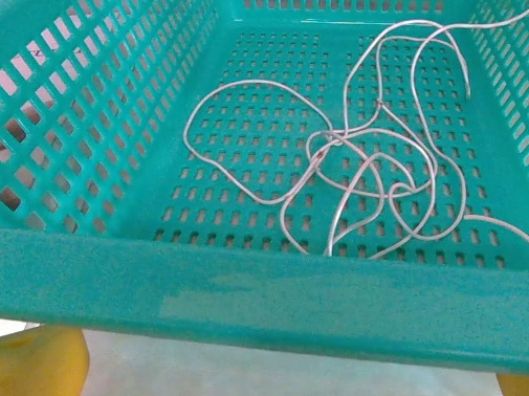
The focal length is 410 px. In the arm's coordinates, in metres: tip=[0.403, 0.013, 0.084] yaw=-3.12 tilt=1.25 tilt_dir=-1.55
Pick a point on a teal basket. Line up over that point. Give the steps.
Teal basket: pixel (274, 303)
Where the gripper would land: (290, 346)
Offset right in the image ≈ -0.002 m
Offset up in the image ≈ -0.008 m (measured parallel to the ground, though from here the point appears above the landing spot)
Image right, in the arm's axes = (cos(yaw), sin(yaw)) = (cos(-3.12), sin(-3.12)) = (-1.000, -0.022)
Image up, in the arm's axes = (-sin(yaw), cos(yaw)) = (0.022, -1.000)
Move = offset right × image right + offset up × image up = -0.002 × (-1.000, -0.022) + (-0.008) × (0.022, -1.000) = (0.002, 0.008) m
Target = tip + move = (0.403, 0.013) + (0.002, 0.008) = (0.405, 0.021) m
Distance to move = √(0.002² + 0.008²) = 0.008 m
Lined up before moving (within 0.02 m)? 0.008 < 0.02, so yes
